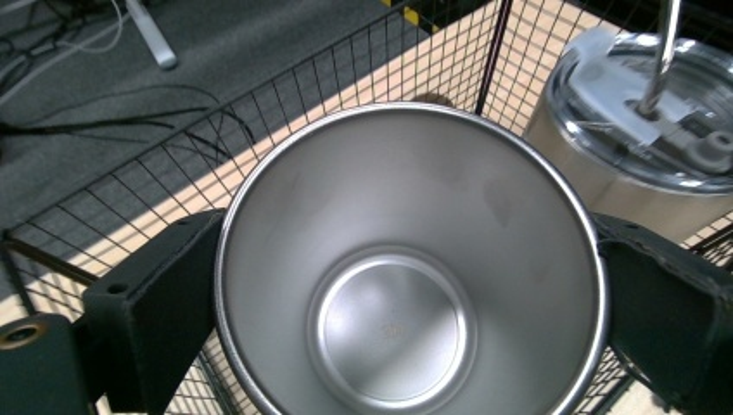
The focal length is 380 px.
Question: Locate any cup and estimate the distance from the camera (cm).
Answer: column 407, row 260, 12 cm

